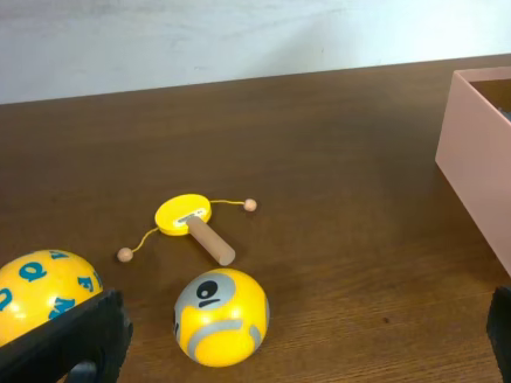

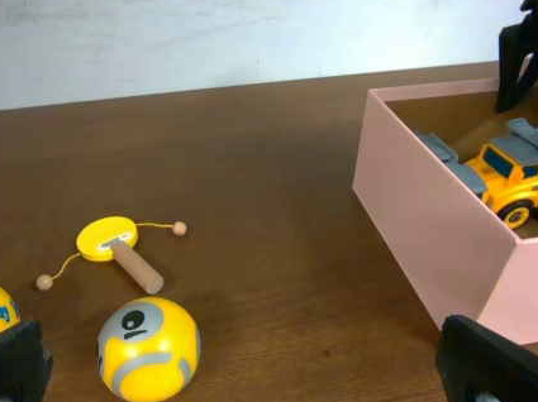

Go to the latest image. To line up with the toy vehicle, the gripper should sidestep right.
